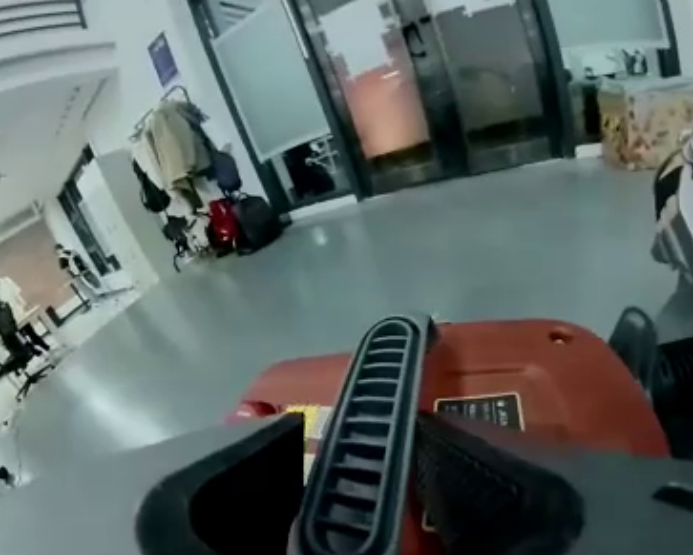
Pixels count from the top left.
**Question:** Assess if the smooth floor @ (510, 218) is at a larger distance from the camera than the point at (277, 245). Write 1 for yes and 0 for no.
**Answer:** 0

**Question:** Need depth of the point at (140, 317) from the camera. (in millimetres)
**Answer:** About 2095mm

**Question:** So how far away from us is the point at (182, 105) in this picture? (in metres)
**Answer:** About 2.055m

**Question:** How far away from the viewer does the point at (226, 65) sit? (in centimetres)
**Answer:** About 229.6cm

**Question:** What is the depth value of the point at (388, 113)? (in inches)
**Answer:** About 81.3in

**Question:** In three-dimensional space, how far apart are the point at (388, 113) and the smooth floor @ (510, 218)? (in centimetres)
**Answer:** About 136.7cm

